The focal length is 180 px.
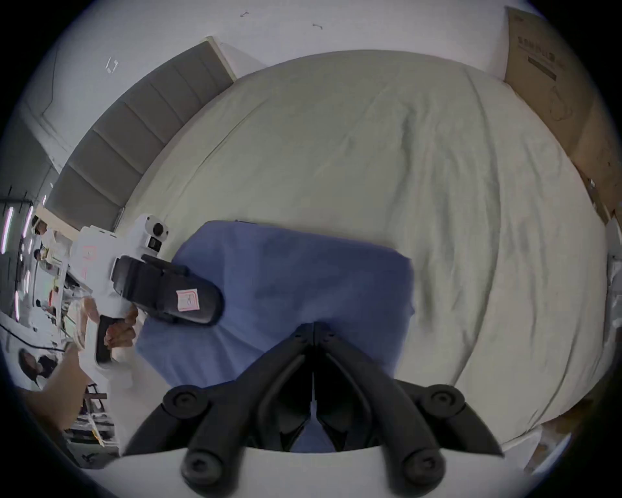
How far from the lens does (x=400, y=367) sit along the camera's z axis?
0.115 metres

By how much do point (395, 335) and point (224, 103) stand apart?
0.800m

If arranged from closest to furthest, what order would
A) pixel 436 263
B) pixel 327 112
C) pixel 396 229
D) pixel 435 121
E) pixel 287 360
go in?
pixel 287 360 < pixel 436 263 < pixel 396 229 < pixel 435 121 < pixel 327 112

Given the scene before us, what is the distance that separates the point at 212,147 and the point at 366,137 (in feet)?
1.077

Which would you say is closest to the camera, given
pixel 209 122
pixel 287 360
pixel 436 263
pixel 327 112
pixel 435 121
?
pixel 287 360

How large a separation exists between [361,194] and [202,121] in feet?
2.190

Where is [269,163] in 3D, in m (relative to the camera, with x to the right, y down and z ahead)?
(-0.060, -0.123, 0.242)

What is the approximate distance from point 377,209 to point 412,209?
0.117 ft

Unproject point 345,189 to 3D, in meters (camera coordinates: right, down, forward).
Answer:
(0.037, -0.064, 0.190)

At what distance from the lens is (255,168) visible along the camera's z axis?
9.73 inches

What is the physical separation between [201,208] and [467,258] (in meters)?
0.347

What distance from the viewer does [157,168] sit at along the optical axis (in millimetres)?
446

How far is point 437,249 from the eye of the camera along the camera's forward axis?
0.141 m

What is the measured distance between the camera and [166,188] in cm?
33.5

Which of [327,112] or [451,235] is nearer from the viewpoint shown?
[451,235]

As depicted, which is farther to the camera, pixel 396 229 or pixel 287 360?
pixel 396 229

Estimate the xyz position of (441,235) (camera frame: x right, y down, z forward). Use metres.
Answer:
(0.121, -0.013, 0.144)

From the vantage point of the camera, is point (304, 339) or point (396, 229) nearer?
point (304, 339)

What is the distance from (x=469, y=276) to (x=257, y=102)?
56.9 centimetres

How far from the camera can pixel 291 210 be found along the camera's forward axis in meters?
0.198

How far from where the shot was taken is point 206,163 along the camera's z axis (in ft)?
1.007

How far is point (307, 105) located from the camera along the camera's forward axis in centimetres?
29.2

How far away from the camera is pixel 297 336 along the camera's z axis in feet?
0.292
